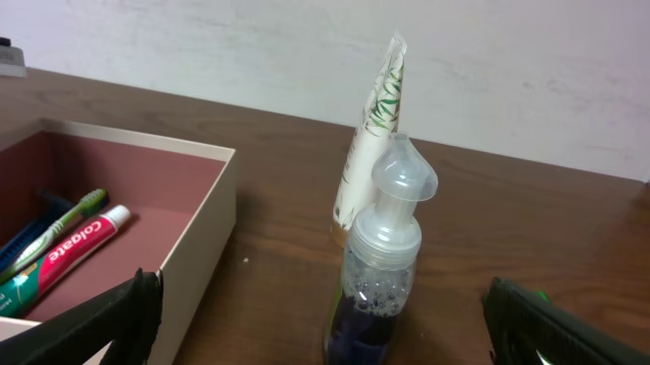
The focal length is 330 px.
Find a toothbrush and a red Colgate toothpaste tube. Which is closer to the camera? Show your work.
Toothbrush: at (93, 202), depth ≈ 31.2 cm
Red Colgate toothpaste tube: at (21, 290), depth ≈ 23.6 cm
Compare the depths: 23.6 < 31.2
Answer: red Colgate toothpaste tube
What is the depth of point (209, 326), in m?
0.256
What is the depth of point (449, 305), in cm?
30.4
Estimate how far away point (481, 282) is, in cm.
33.4
